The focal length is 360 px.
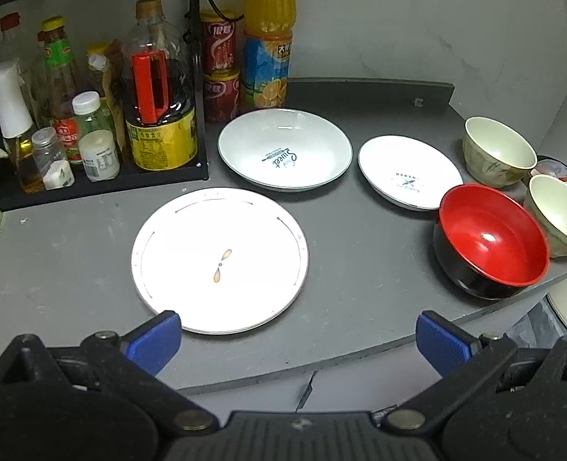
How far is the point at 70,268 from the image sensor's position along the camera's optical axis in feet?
1.279

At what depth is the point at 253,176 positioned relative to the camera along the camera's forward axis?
512mm

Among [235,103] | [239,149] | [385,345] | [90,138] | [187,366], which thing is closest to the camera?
[187,366]

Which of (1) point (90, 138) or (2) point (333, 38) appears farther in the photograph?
(2) point (333, 38)

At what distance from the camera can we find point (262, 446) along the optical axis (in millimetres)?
53

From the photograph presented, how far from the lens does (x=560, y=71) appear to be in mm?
766

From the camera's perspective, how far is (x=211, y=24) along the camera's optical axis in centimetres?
47.5

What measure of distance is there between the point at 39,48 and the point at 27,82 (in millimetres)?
65

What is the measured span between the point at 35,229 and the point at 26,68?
0.808ft

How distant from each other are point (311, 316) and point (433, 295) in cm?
15.5

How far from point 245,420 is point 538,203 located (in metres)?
0.626

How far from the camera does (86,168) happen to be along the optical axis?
455mm

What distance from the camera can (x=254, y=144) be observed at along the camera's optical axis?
0.550 metres

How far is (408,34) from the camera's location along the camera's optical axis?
618 millimetres

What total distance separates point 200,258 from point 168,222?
2.44 inches

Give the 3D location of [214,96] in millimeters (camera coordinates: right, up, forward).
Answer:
(-115, 218, 559)

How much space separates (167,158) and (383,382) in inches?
17.71

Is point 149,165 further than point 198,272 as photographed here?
Yes

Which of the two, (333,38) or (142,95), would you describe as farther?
(333,38)

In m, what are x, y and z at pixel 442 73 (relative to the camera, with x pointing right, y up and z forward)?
(0.355, 0.355, 0.709)

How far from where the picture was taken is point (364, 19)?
1.896ft

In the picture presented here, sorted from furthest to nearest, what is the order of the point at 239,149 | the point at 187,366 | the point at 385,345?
the point at 239,149
the point at 385,345
the point at 187,366

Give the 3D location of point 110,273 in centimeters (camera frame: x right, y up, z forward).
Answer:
(-20.4, -5.1, 39.2)
